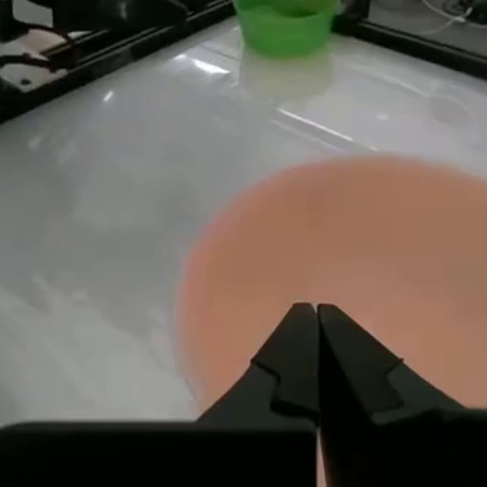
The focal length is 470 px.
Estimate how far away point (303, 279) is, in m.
0.274
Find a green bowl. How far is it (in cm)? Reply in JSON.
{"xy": [278, 32], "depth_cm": 58.4}
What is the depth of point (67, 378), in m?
0.296
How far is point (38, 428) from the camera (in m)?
0.035
